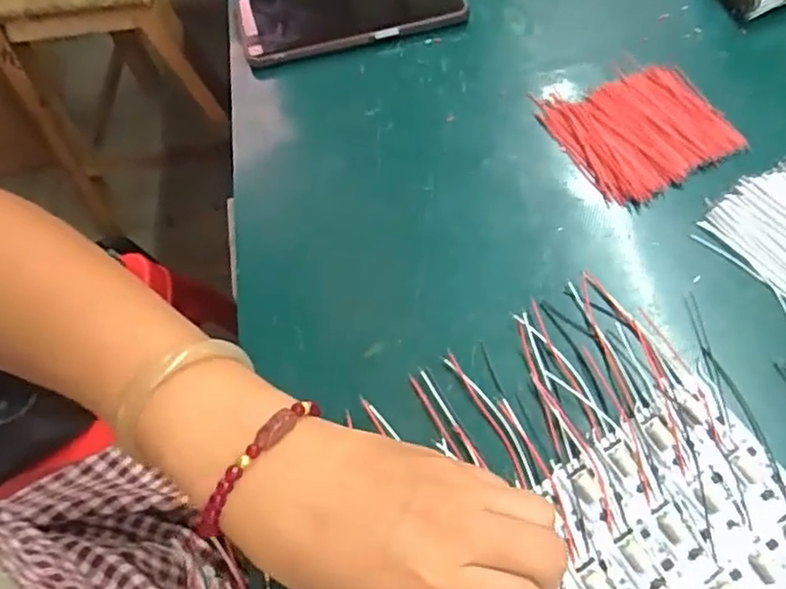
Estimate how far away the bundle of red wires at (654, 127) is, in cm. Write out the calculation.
Endpoints: (537, 103), (747, 147)
True size ≈ 13.9 cm
Size in pixels = √((747 - 537)² + (147 - 103)²) = 215 px
Focal length ≈ 630 px
Depth = focal length · true size / size in pixels = 630 · 13.9 / 215 = 40.7 cm
